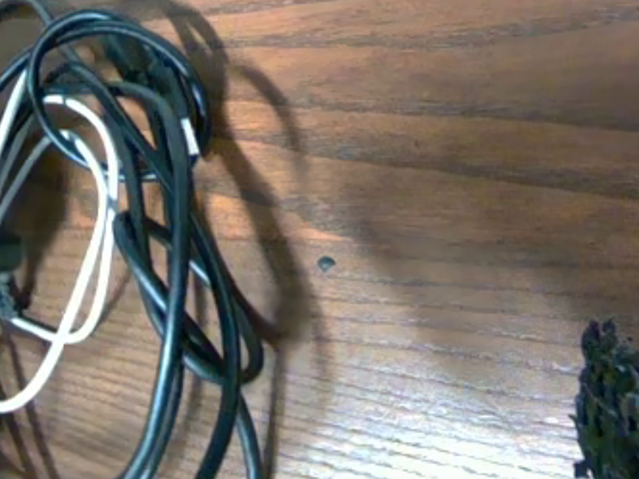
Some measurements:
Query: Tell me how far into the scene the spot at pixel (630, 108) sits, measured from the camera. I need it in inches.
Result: That's 5.6 in.
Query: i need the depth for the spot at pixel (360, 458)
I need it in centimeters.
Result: That's 16.2 cm.
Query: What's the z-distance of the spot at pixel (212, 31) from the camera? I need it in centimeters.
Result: The spot at pixel (212, 31) sits about 19.7 cm away.
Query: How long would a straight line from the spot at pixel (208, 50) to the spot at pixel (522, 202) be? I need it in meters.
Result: About 0.109 m.
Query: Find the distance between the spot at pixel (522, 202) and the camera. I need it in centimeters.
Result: It's roughly 15.0 cm from the lens.
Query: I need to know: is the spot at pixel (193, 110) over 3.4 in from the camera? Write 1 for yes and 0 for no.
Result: 1
